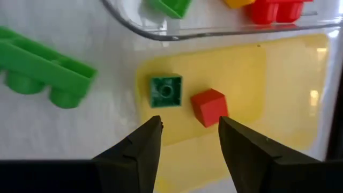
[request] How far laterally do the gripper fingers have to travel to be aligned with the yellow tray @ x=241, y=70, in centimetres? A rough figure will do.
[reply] 8 centimetres right or so.
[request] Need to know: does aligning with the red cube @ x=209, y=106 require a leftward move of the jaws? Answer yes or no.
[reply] no
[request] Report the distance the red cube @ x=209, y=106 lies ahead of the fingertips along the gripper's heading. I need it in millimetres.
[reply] Still 83 millimetres.
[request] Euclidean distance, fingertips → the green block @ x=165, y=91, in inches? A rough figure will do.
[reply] Around 3 inches, I'd say.
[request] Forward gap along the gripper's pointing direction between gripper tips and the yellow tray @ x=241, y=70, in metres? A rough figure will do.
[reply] That'd be 0.13 metres.
